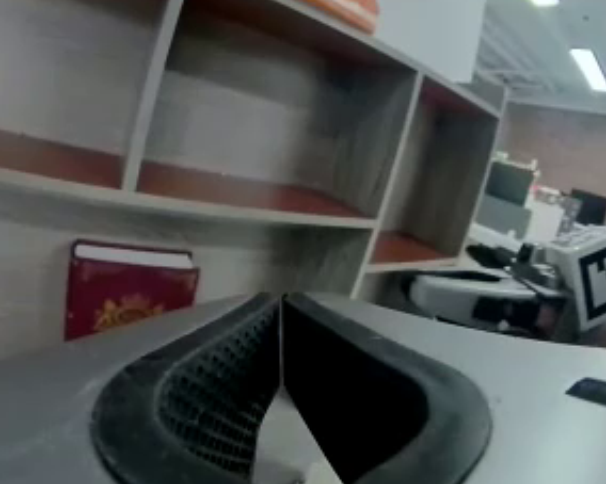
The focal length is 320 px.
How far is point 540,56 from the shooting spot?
326.8cm

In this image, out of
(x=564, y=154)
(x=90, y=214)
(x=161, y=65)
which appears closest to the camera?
(x=161, y=65)

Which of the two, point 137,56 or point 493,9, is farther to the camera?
point 493,9

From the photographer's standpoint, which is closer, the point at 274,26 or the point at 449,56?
the point at 274,26

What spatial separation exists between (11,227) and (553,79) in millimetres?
5735

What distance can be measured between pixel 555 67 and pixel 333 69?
195.60 inches

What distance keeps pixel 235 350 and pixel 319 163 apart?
0.44 metres

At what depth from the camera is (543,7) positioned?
7.205 ft

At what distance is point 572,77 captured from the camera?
138.85 inches

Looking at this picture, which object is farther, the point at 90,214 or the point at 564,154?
the point at 564,154

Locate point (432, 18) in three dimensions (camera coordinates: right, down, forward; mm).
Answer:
(264, -413, 503)

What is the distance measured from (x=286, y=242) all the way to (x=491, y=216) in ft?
8.19

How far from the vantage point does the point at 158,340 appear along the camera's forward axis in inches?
3.34

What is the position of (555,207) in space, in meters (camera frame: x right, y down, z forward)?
(1.912, -0.140, 2.173)

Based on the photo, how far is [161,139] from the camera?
365 millimetres

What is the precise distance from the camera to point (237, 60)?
367mm

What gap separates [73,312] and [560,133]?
5.84 metres

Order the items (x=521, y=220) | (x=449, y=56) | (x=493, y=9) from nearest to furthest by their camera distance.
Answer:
(x=449, y=56) → (x=521, y=220) → (x=493, y=9)

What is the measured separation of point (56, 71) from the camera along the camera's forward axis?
265mm

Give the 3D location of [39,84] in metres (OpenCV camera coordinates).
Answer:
(-0.296, -0.156, 0.262)

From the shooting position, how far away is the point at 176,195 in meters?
0.29

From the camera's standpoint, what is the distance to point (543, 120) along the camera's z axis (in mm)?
4285

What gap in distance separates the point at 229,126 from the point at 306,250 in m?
0.25
